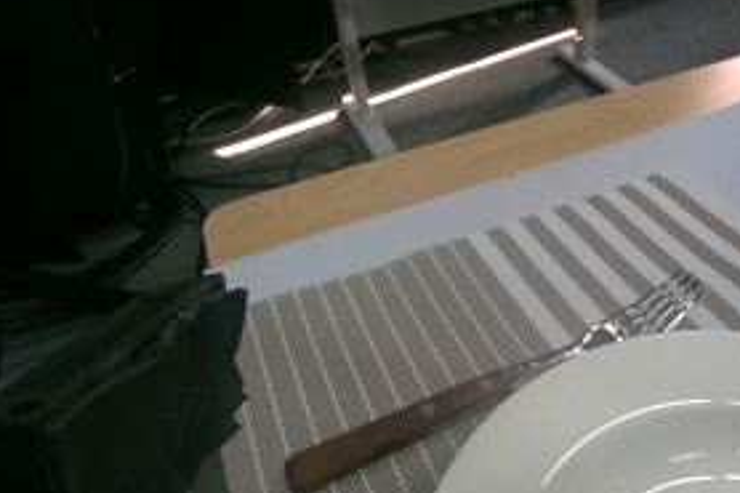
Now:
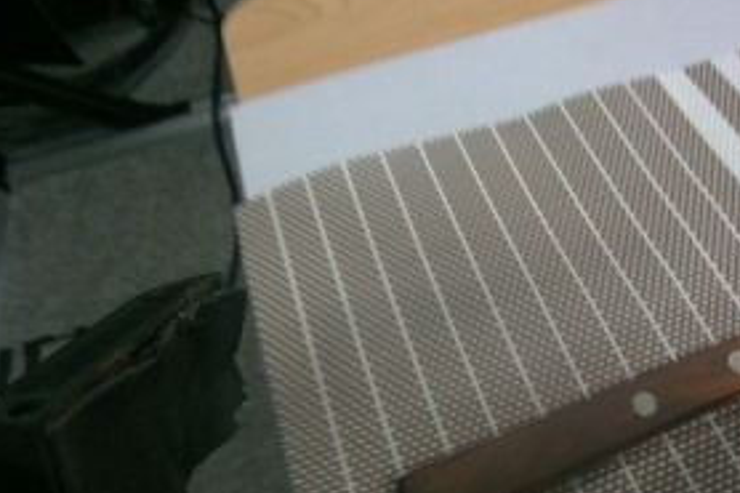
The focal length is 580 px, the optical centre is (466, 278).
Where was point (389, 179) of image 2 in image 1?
[298, 305]
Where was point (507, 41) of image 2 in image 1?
[380, 222]
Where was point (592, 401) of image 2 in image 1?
[403, 410]
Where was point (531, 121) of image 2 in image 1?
[388, 267]
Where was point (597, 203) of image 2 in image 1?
[423, 310]
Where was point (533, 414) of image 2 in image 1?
[369, 421]
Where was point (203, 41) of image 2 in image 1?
[189, 237]
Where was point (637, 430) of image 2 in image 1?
[426, 423]
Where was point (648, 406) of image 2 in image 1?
[430, 410]
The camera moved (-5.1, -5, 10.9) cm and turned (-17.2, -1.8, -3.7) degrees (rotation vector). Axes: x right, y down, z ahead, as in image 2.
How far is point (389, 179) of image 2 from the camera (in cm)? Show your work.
Match in image 1: (298, 305)
Lens distortion: small
Without the rotation = (298, 305) rotated by (17.2, 1.8, 3.7) degrees = (317, 117)
Disparity in x = 317 - 389 = -72 px
Pixels from centre = 317 - 466 = -149 px
Depth = (focal length * move right - pixels from centre * move ahead) / disparity = (580 * (-5.1) - (-149) * 10.9) / (-72) = (-2958 - (-1624.1)) / (-72) = -1333.9 / (-72) = 18.5 cm
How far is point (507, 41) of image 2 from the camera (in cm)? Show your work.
Match in image 1: (380, 222)
Lens distortion: small
Without the rotation = (380, 222) rotated by (17.2, 1.8, 3.7) degrees = (403, 30)
Disparity in x = 403 - 507 = -104 px
Pixels from centre = 403 - 466 = -63 px
Depth = (focal length * move right - pixels from centre * move ahead) / disparity = (580 * (-5.1) - (-63) * 10.9) / (-104) = (-2958 - (-686.7)) / (-104) = -2271.3 / (-104) = 21.8 cm
